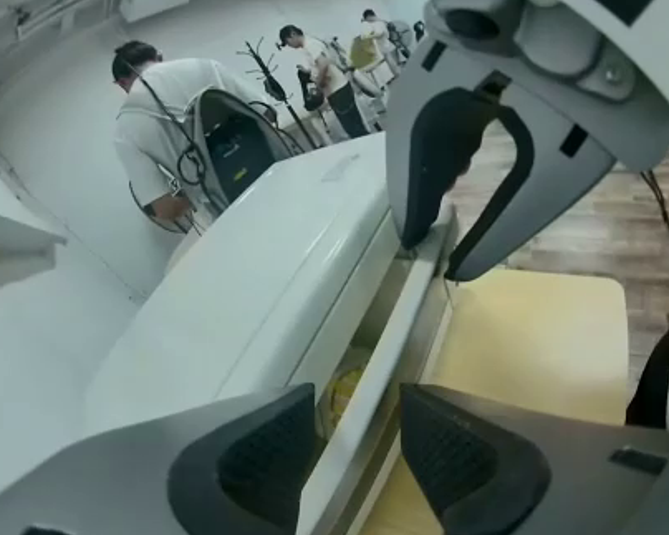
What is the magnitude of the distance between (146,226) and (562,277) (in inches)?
117.07

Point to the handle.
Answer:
[381, 345]

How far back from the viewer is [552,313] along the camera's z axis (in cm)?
27.6

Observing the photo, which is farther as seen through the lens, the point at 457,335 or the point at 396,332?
the point at 457,335

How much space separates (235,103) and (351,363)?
0.690m

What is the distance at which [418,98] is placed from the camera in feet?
0.322

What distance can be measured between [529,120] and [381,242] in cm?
10.7

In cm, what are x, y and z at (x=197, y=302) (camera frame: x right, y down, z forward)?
(-9.4, 2.4, 16.1)

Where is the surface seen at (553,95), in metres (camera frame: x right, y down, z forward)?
(0.075, -0.060, 0.057)

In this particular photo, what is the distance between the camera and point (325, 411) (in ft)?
0.700

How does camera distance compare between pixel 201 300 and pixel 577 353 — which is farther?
pixel 577 353

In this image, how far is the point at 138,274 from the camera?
216.9 centimetres

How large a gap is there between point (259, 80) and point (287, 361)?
3.800 m

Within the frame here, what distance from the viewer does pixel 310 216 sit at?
178 mm

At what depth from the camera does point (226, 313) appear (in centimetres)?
14.3

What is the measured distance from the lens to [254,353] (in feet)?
0.405

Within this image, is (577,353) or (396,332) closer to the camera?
(396,332)

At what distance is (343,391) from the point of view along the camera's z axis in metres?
0.216
